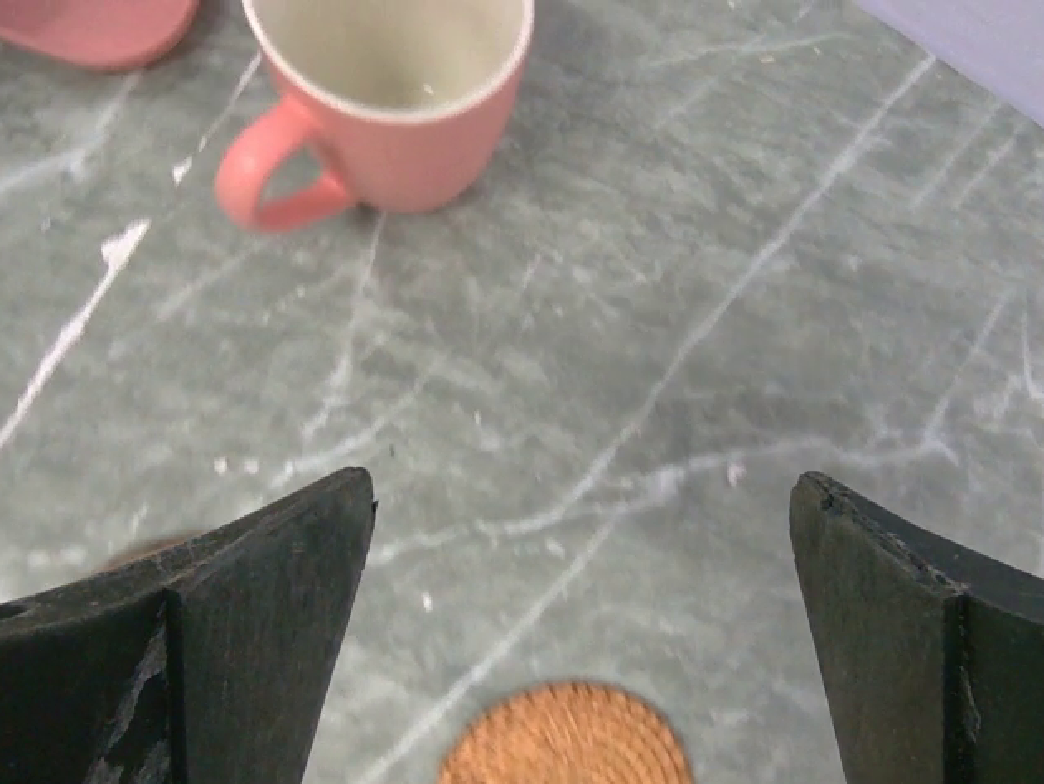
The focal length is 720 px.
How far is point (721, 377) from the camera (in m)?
0.325
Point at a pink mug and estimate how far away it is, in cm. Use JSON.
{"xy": [396, 70], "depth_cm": 30.6}
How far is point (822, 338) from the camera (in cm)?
34.1
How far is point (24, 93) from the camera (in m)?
0.270
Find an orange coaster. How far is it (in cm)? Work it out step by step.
Pixel: (572, 738)
Edge pixels: (459, 739), (676, 739)
Apparent size = 676 − 459 = 217 px
Physical size ≈ 8.7 cm
Depth = focal length × physical size / apparent size = 720 × 8.7 / 217 = 28.9 cm
